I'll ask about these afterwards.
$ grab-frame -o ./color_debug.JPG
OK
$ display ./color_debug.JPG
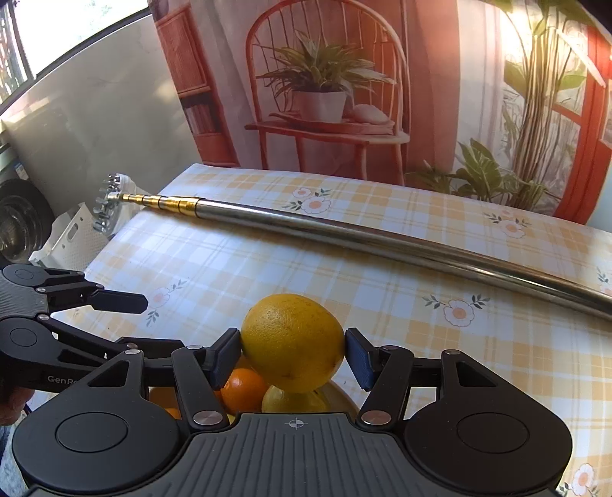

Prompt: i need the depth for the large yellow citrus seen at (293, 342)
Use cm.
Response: 12.1 centimeters.

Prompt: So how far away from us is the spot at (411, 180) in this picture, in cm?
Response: 64.9 centimeters.

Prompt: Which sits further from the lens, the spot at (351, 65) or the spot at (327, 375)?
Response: The spot at (351, 65).

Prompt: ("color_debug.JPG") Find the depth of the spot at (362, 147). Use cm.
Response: 65.1 centimeters.

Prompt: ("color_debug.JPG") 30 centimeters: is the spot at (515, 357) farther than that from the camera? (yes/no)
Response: No.

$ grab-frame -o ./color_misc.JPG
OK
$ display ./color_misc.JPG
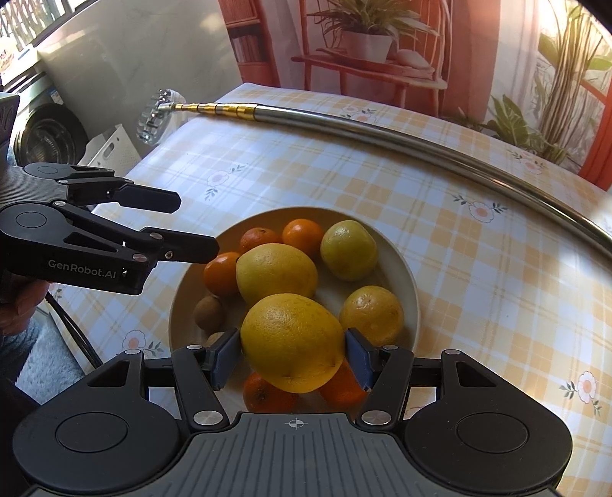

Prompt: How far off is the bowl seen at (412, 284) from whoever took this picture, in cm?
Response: 20.3 centimeters.

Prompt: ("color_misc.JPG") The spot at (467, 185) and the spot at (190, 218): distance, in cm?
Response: 33.3 centimeters.

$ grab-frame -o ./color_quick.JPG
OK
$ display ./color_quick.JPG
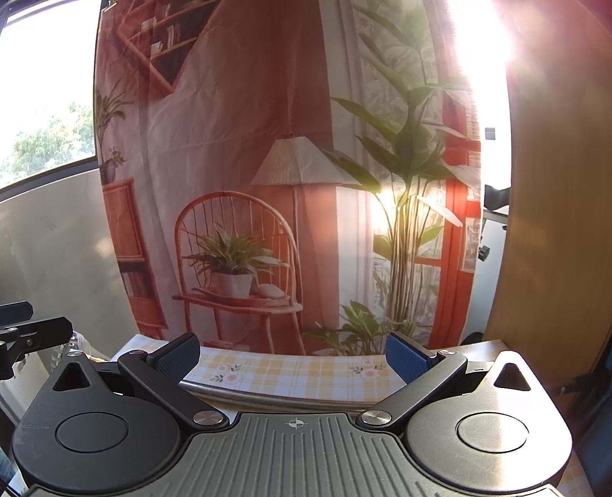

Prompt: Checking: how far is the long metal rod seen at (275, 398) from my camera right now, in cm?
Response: 43.6 centimeters.

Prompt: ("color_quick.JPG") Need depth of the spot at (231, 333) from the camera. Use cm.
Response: 95.8 centimeters.

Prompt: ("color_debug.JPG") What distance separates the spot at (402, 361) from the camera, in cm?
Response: 8.3 centimeters.

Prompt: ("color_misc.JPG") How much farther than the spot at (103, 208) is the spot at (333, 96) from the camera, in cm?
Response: 7.1 centimeters.

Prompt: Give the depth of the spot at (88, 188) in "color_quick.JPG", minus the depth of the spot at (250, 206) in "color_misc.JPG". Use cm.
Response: 69.8 centimeters.

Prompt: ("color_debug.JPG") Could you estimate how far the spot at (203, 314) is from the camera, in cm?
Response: 28.7 centimeters.

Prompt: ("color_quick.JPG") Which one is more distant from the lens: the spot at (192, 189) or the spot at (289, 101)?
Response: The spot at (192, 189).

